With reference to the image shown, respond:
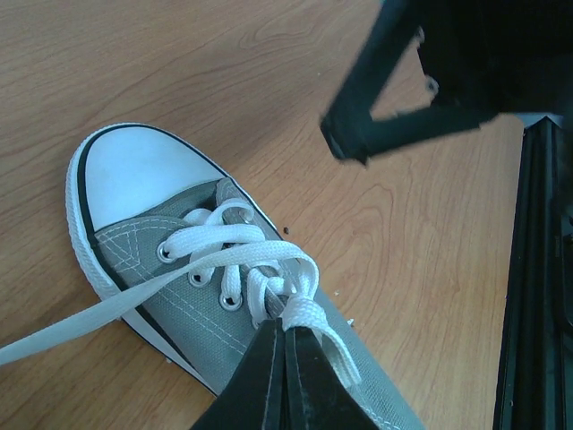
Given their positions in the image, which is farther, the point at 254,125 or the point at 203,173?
the point at 254,125

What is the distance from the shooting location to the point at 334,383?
0.062 m

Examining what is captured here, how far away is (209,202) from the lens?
0.163 meters

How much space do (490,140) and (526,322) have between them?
244 millimetres

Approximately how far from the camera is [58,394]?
14.0 cm

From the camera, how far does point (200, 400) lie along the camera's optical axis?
160 mm

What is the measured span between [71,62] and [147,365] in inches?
7.79

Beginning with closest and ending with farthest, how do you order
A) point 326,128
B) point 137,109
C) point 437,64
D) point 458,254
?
point 326,128
point 437,64
point 137,109
point 458,254

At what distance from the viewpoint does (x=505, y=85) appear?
0.131m

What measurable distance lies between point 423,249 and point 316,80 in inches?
7.38

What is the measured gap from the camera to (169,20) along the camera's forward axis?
0.292m

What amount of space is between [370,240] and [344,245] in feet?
0.083

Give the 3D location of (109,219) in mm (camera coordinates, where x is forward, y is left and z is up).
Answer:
(149, 74, -1)

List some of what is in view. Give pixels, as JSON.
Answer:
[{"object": "white laces", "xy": [224, 237]}]

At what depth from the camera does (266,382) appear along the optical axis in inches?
2.51

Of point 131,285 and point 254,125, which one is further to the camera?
point 254,125

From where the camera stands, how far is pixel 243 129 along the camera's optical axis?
262mm

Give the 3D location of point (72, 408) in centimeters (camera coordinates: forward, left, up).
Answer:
(14.0, 8.5, -7.7)
